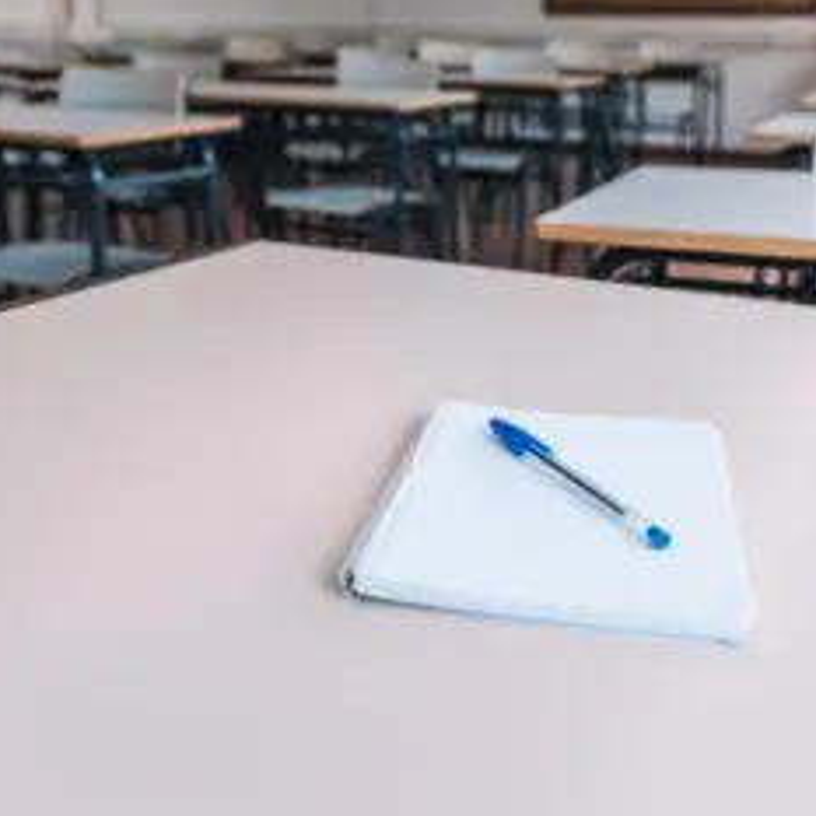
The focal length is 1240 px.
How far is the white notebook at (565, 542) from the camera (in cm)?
63.3
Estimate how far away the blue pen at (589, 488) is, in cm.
69.4
